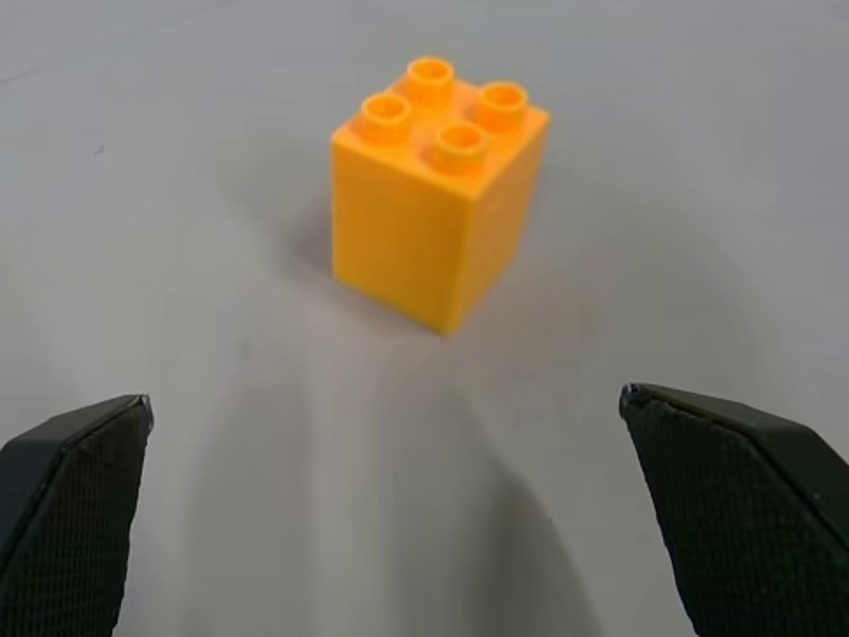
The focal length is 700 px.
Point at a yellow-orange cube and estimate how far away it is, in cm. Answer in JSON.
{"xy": [435, 162], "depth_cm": 12.7}
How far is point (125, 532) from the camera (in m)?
0.09
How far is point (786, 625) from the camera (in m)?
0.07
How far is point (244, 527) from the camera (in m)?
0.12
